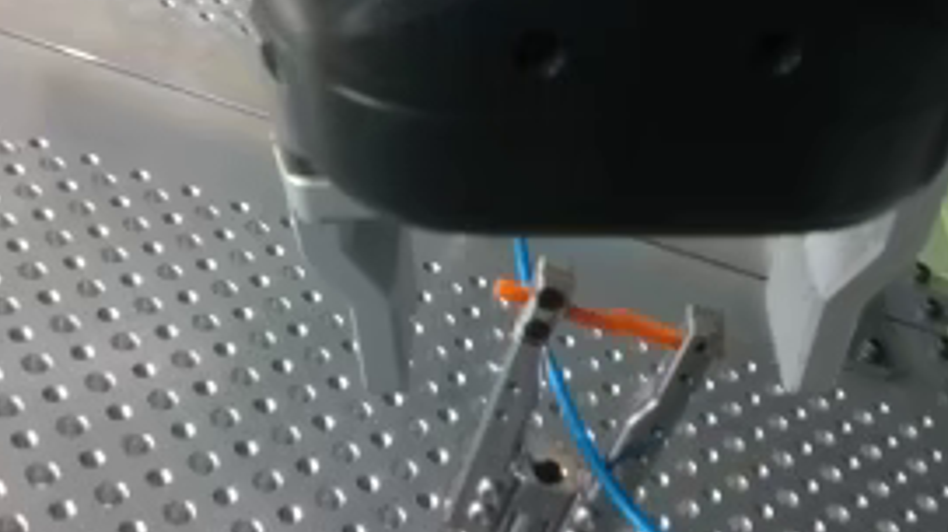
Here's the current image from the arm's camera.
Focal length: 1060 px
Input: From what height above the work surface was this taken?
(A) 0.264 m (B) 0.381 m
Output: A
